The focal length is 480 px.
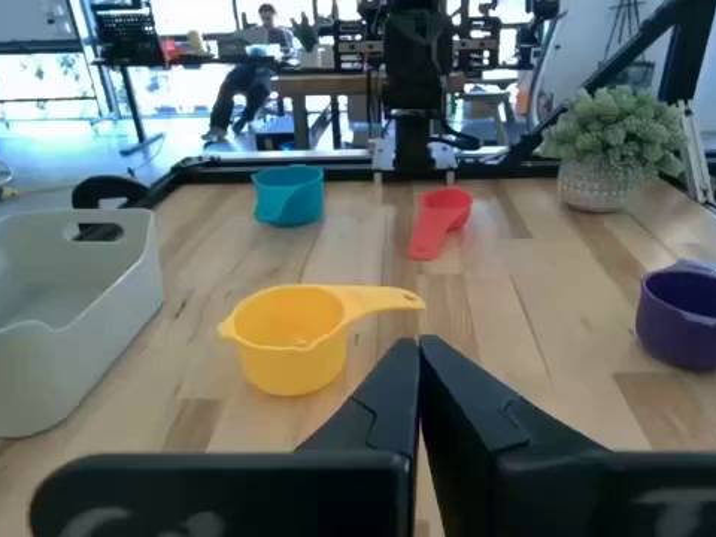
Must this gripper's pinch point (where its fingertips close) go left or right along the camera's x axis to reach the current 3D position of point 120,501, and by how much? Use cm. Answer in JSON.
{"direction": "left", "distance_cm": 3.1}

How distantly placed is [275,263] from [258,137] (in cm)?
227.4

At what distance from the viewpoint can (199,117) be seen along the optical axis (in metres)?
4.012

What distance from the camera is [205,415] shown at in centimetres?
33.4

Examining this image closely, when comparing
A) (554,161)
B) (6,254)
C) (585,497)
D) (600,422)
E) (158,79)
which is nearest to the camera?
(585,497)

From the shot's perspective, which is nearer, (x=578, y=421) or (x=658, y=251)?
(x=578, y=421)

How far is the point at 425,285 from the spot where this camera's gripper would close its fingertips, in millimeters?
363

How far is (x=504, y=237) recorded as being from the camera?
1.800 ft

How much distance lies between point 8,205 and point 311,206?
11.242 feet

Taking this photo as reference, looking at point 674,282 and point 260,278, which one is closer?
point 674,282

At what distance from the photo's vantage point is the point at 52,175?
3424mm

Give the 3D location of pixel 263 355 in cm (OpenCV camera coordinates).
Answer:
(-6.3, 5.8, 32.3)

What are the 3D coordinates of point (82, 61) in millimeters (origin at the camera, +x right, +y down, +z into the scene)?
(-2203, -1654, 3904)

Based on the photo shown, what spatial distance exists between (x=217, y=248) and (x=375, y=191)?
0.828 ft

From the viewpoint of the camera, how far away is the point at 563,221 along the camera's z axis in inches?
22.93

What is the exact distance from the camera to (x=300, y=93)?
6.383 feet

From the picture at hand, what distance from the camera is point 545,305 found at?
1.403ft

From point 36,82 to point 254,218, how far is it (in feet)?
14.570

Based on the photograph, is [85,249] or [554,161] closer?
[85,249]

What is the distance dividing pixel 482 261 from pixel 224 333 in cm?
28.5

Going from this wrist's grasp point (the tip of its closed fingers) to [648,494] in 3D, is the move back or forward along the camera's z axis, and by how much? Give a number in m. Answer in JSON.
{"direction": "back", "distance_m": 0.074}

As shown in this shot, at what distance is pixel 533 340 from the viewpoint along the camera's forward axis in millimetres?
387

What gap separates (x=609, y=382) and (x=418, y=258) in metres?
0.228

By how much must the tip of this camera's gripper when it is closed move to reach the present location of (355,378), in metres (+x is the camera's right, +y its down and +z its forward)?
(-0.014, 0.061, 0.248)

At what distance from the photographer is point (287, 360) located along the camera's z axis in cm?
32.1

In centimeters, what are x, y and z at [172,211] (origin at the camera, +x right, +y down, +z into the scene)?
(-25.6, -7.9, 67.4)

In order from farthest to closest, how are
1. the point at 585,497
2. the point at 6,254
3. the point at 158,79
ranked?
the point at 158,79
the point at 6,254
the point at 585,497
